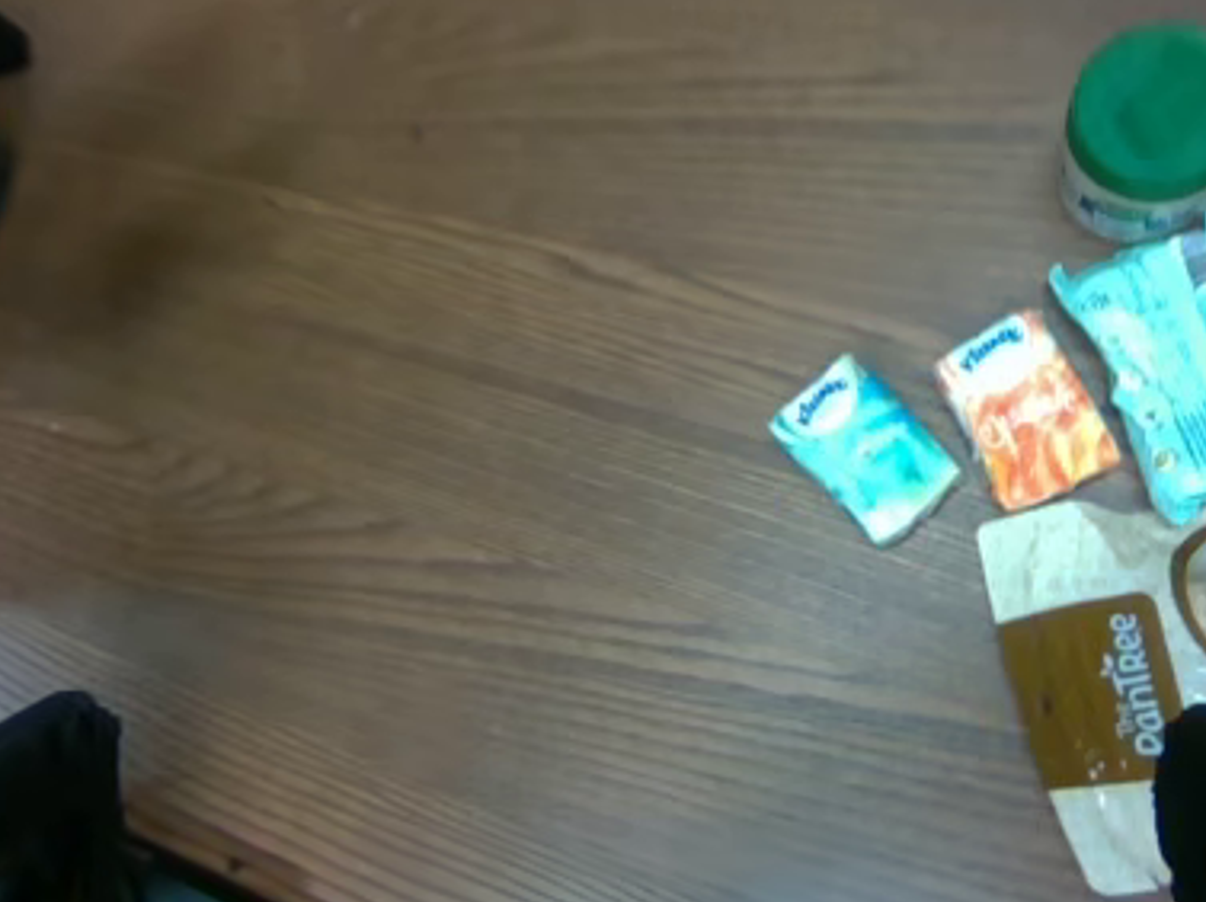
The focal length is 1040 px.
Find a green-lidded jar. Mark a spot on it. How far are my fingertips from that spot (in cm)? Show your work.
Where the fingertips would meet: at (660, 754), depth ≈ 9.5 cm
Green-lidded jar: at (1159, 126), depth ≈ 38.8 cm
Forward = object depth - fingertip depth = 38.8 - 9.5 = 29.3 cm
Right of the fingertips ≈ 18.7 cm
Down from the fingertips ≈ -12.8 cm
Straight-line distance = √(forward² + right² + down²) = √(29.3² + 18.7² + (-12.8)²) = 37.0 cm
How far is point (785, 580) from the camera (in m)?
0.482
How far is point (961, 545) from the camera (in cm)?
46.2
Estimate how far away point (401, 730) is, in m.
0.525
